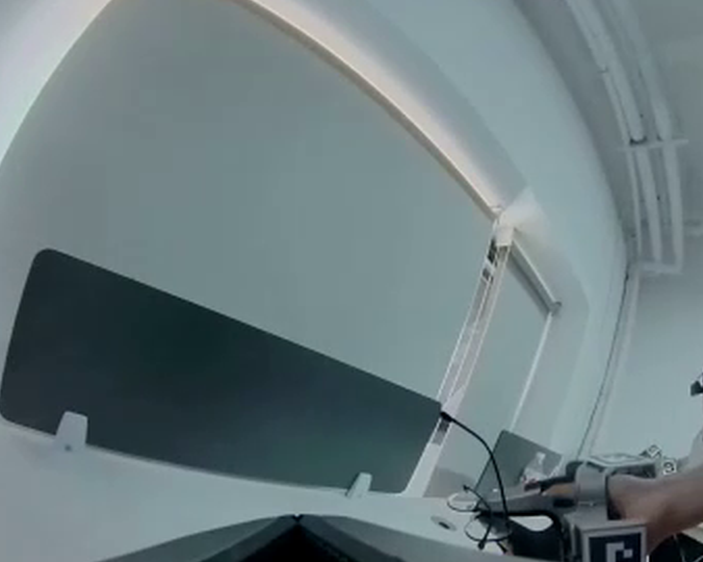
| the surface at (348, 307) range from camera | 776 mm |
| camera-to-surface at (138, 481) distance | 290 mm |
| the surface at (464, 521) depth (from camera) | 619 mm |
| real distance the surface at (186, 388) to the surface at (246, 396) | 93 mm |
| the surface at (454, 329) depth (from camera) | 1043 mm |
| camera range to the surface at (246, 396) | 428 mm |
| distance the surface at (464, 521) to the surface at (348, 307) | 617 mm |
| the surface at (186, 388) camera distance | 379 mm |
